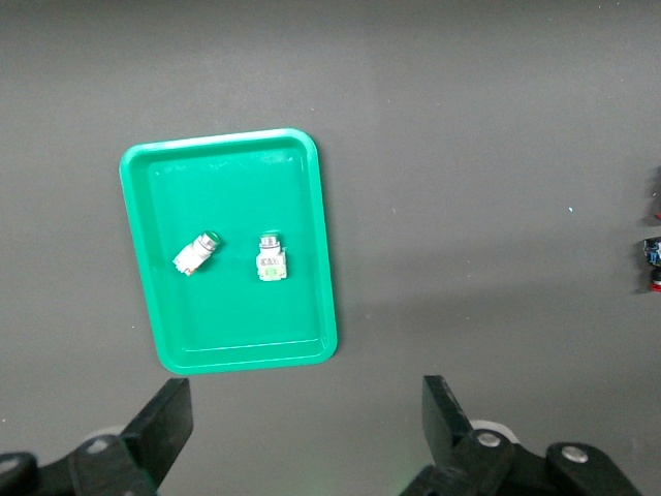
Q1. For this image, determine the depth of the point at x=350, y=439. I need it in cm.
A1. It's 64.0cm away.

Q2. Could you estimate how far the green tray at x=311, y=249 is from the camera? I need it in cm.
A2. Its depth is about 57.4cm.

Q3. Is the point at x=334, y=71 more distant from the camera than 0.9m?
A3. no

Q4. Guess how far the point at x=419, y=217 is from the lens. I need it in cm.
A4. 56.3cm, roughly.

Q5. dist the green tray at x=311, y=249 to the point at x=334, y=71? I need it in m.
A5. About 0.241m apart.

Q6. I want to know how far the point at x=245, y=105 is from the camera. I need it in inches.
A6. Depth: 21.0in.

